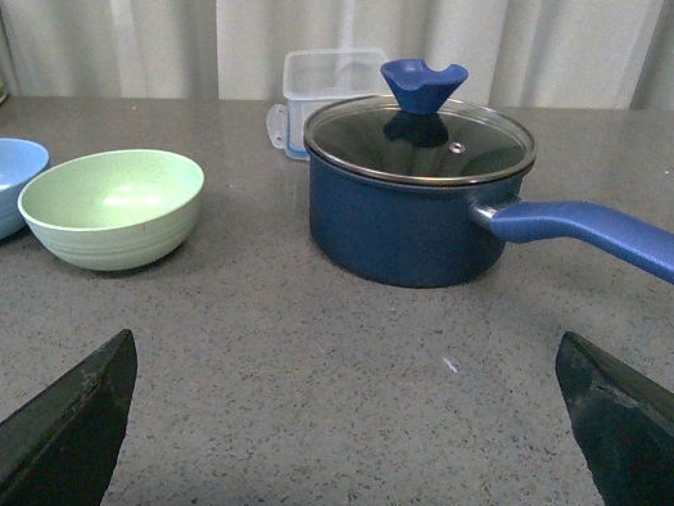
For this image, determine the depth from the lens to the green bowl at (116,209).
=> around 444 millimetres
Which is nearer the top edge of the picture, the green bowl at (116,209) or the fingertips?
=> the green bowl at (116,209)
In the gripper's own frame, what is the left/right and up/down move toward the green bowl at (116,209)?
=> 164 millimetres to the left, 138 millimetres down
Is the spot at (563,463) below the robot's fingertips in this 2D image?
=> yes
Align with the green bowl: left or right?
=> left
